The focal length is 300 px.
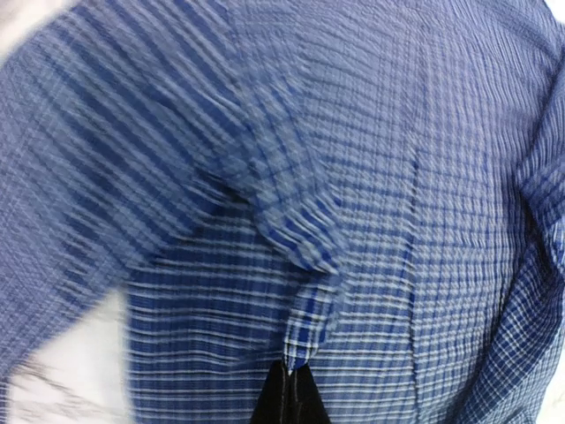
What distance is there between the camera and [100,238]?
102 millimetres

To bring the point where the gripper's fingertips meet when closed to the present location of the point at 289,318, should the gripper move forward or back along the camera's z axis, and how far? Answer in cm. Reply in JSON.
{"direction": "forward", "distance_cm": 2.2}

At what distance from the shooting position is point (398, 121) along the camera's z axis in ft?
0.444

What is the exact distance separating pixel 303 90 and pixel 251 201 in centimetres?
5.7

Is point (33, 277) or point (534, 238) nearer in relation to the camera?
point (33, 277)

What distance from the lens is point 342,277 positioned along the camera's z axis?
0.122m

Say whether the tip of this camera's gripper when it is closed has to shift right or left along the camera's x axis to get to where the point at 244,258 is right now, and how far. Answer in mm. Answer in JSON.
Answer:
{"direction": "left", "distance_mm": 18}

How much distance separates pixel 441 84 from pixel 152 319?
0.190 m

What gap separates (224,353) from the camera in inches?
4.43

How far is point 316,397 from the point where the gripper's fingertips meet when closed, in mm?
27

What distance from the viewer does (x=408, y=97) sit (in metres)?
0.138

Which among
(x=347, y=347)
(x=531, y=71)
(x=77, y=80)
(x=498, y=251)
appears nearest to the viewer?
(x=77, y=80)

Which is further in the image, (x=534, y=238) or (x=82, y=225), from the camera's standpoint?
(x=534, y=238)

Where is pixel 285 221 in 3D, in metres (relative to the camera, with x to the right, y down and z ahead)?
(-0.001, 0.001, 0.114)

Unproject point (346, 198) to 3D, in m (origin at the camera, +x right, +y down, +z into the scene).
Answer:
(0.025, -0.008, 0.127)

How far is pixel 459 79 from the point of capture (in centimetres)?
14.8

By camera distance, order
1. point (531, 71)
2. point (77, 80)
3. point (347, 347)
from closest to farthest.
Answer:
point (77, 80), point (347, 347), point (531, 71)

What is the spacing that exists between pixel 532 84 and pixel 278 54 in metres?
0.205

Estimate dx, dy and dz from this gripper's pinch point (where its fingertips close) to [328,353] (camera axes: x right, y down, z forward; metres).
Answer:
(0.017, 0.006, 0.027)

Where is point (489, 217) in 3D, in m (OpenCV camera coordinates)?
(0.114, 0.000, 0.143)

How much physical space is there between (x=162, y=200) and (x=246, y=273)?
0.044 meters

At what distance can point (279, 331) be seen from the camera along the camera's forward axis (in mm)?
114

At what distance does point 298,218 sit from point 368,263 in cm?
3.8

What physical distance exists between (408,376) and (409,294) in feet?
0.141

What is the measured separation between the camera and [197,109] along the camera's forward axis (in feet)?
0.343

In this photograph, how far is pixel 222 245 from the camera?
117mm
